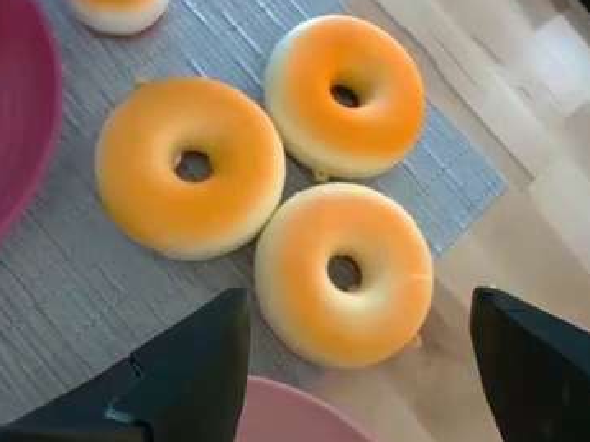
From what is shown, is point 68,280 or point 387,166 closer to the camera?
point 68,280

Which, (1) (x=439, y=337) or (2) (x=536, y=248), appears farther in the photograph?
(2) (x=536, y=248)

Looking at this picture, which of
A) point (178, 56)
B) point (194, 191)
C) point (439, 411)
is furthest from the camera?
point (178, 56)

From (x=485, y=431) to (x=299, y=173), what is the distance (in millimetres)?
154

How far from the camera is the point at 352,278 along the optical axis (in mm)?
244

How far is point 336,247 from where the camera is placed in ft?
0.777

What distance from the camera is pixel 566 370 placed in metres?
0.072

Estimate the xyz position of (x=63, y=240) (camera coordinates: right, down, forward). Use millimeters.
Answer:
(-101, 9, 238)

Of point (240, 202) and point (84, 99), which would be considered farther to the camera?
point (84, 99)

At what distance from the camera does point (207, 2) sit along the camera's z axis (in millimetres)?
289

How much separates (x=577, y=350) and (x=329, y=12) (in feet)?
0.879

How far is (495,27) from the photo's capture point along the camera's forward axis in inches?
12.88

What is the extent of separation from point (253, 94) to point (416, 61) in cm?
10.0

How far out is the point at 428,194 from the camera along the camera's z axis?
0.928 ft

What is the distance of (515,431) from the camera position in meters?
0.087

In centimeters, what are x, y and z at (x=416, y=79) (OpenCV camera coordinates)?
(6.2, -7.2, 26.8)

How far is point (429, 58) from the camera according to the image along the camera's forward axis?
1.015 ft

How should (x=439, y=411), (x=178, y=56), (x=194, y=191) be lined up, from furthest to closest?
(x=178, y=56), (x=439, y=411), (x=194, y=191)

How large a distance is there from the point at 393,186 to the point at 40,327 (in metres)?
0.178

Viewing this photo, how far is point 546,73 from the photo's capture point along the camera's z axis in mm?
325

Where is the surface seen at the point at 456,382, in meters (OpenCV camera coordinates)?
(0.079, 0.079, 0.257)

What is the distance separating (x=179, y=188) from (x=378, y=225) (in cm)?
8.9

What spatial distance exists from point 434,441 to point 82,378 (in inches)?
6.27
